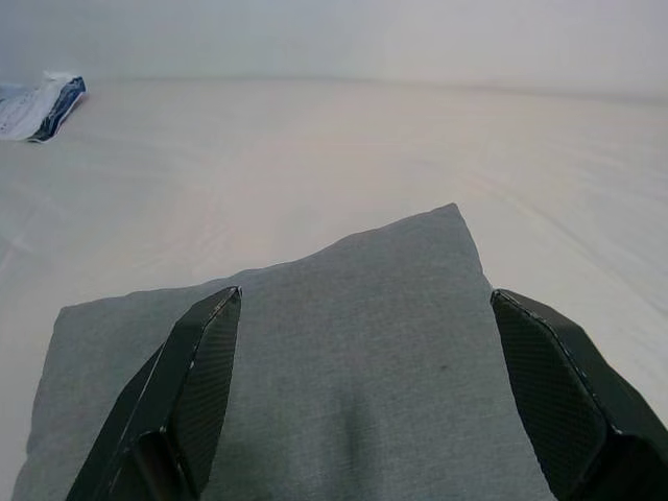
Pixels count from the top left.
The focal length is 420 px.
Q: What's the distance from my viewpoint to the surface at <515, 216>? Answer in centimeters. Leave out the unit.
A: 61.2
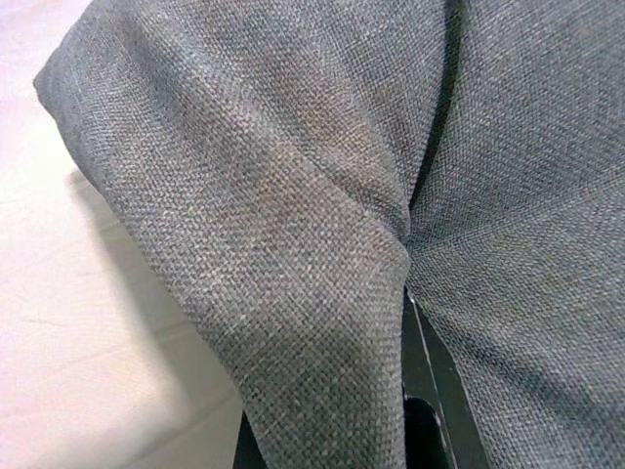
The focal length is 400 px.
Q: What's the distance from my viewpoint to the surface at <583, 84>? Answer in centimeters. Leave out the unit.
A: 7.8
